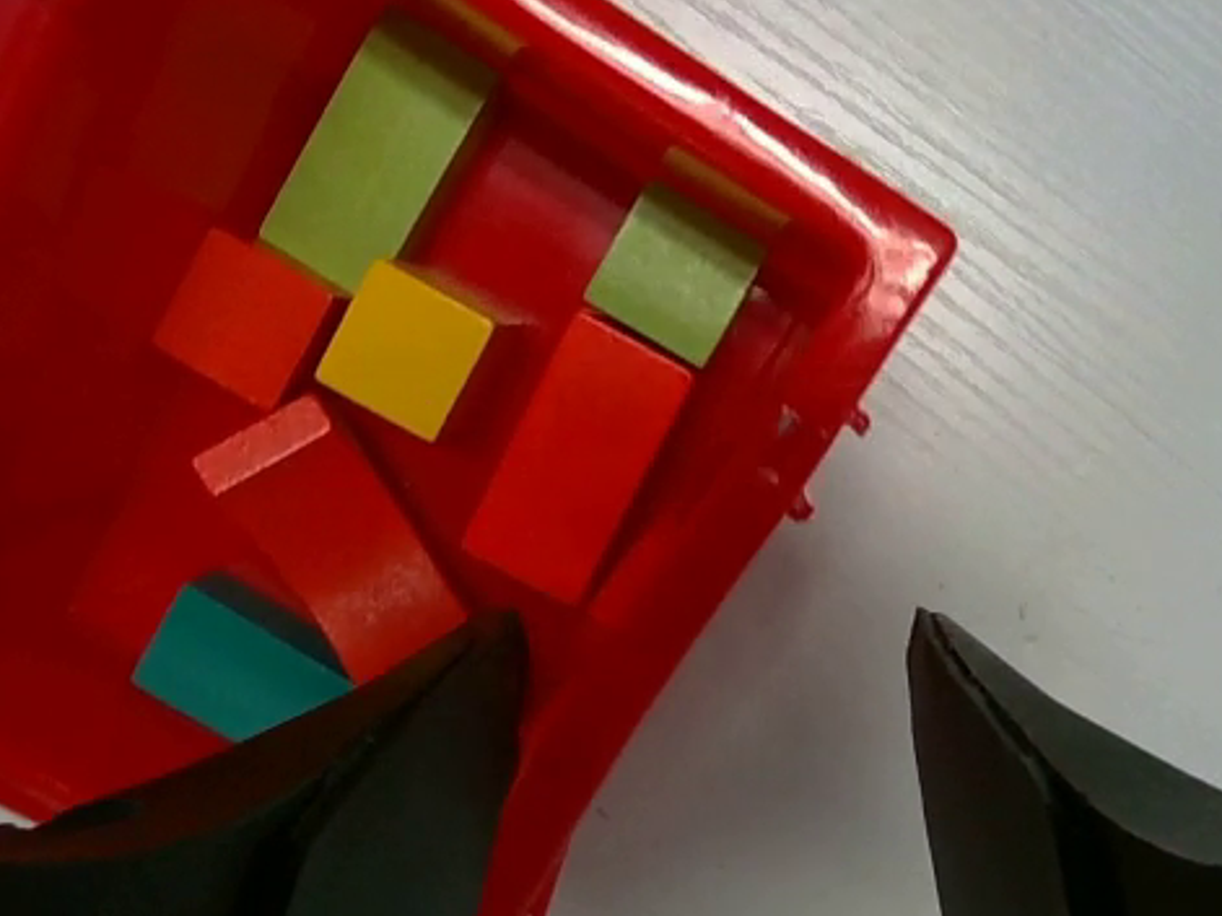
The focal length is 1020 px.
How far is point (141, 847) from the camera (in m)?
0.063
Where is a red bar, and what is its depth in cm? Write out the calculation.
Position in the image: (592, 429)
Edge pixels: (514, 575), (637, 343)
Size in pixels = √((637 - 514)² + (575 - 343)²) = 263 px
Real size ≈ 4.9 cm
Depth = focal length × real size / size in pixels = 1020 × 4.9 / 263 = 19.0 cm
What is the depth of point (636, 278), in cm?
18.1
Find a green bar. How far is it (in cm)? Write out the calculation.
Position in the image: (408, 99)
Edge pixels: (320, 123), (435, 188)
Size in pixels = √((435 - 320)² + (188 - 123)²) = 132 px
Real size ≈ 2.3 cm
Depth = focal length × real size / size in pixels = 1020 × 2.3 / 132 = 17.8 cm
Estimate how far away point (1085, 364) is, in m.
0.212
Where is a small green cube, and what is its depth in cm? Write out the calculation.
Position in the image: (673, 276)
Edge pixels: (615, 238), (736, 310)
Size in pixels = √((736 - 615)² + (310 - 238)²) = 141 px
Real size ≈ 2.5 cm
Depth = focal length × real size / size in pixels = 1020 × 2.5 / 141 = 18.1 cm
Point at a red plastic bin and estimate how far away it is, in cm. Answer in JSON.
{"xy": [162, 42], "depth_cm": 14.1}
